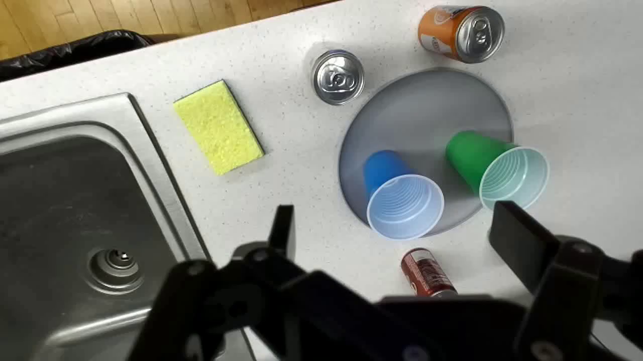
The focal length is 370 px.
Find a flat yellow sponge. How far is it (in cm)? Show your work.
Location: (219, 128)
Edges: (197, 90), (239, 166)
Span in pixels = sqrt((239 - 197)^2 + (166 - 90)^2) = 87 px
Real span ≈ 10.8 cm
Depth = focal length * real span / span in pixels = 370 * 10.8 / 87 = 45.9 cm
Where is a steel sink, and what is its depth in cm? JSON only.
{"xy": [101, 111], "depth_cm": 45.5}
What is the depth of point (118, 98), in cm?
45.3
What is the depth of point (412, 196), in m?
0.479
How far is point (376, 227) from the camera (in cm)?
46.1
